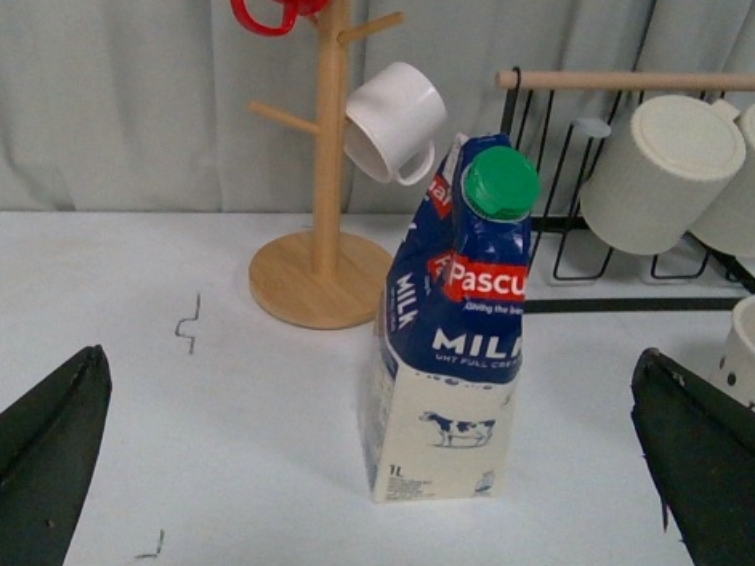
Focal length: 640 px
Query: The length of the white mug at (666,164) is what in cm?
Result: Probably 12.7 centimetres.
